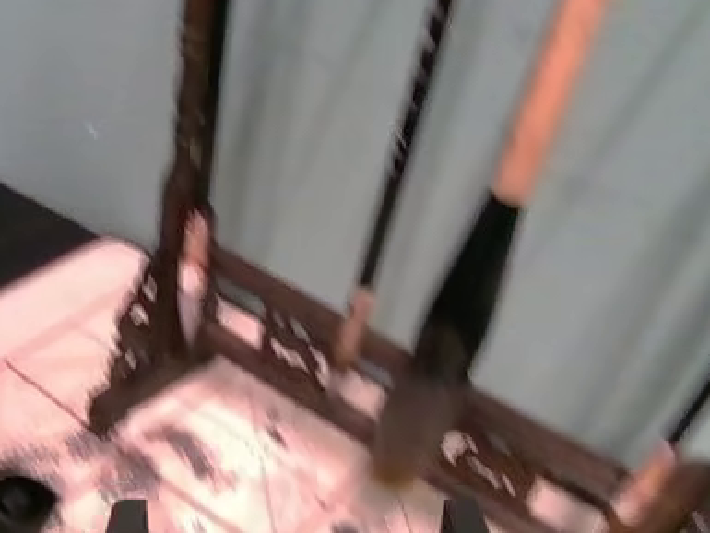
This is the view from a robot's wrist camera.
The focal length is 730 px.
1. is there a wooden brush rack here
yes
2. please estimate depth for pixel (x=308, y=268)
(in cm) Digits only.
45.0
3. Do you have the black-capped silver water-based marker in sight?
no
